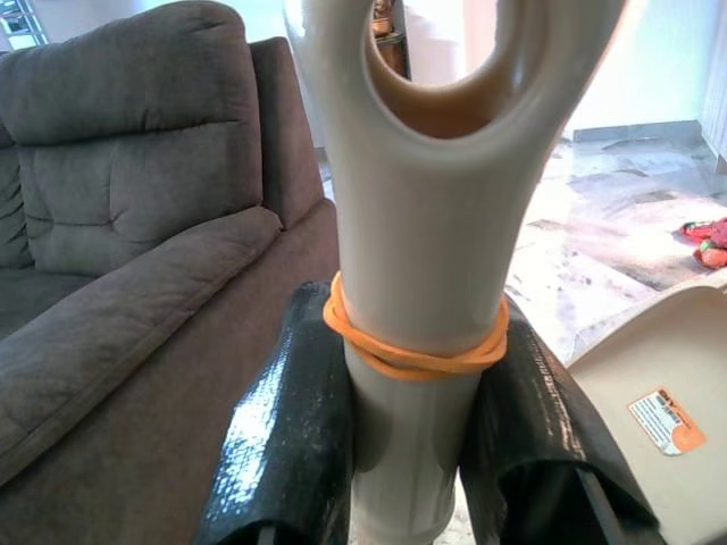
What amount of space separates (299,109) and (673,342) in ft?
2.760

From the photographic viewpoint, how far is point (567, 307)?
4.420 ft

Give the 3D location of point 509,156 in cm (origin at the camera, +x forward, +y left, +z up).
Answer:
(6.4, -1.9, 1.6)

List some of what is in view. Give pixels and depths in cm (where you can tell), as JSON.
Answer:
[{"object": "small orange-and-white sticker", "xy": [661, 421], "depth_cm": 55.4}, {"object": "orange rubber band", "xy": [415, 354]}]

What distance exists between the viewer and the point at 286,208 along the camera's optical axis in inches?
40.16

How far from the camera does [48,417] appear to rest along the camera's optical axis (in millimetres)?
568

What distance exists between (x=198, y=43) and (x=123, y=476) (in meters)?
0.747

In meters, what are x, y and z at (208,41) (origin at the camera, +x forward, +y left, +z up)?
(0.866, 0.300, 0.428)

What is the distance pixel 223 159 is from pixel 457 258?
913mm

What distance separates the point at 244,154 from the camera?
925mm

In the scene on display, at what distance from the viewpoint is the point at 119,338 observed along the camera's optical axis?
2.204 feet

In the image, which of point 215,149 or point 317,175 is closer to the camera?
point 215,149

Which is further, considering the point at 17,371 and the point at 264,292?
the point at 264,292

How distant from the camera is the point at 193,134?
2.965 feet

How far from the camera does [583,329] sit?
1.253 m

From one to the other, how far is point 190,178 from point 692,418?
0.889 m

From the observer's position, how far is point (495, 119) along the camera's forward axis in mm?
66

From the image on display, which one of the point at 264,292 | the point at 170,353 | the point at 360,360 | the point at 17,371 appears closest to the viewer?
the point at 360,360
